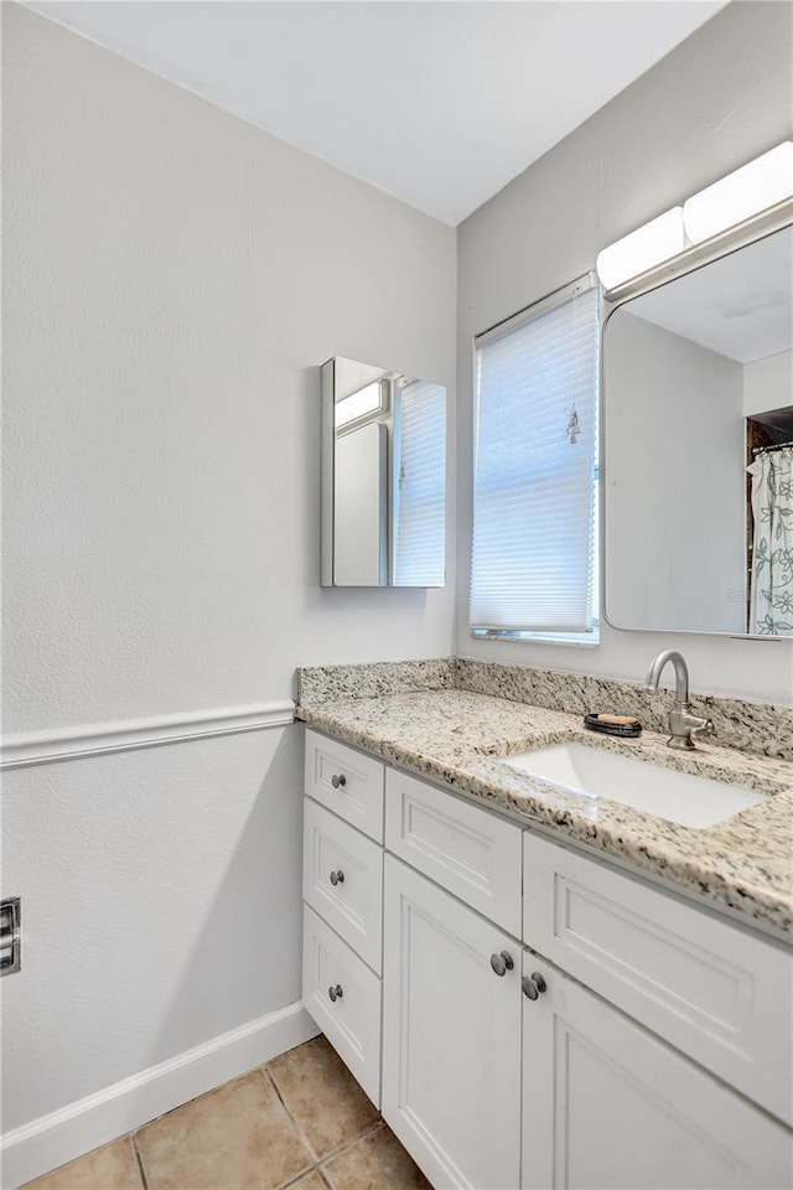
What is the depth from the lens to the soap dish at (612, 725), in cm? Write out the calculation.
Edges: (583, 721), (642, 730)
Real size across the view ≈ 13.2 cm
Size in the image = √((642 - 583)² + (730 - 721)²) = 60 px
Focal length ≈ 570 px
Depth = focal length × real size / size in the image = 570 × 13.2 / 60 = 125.4 cm
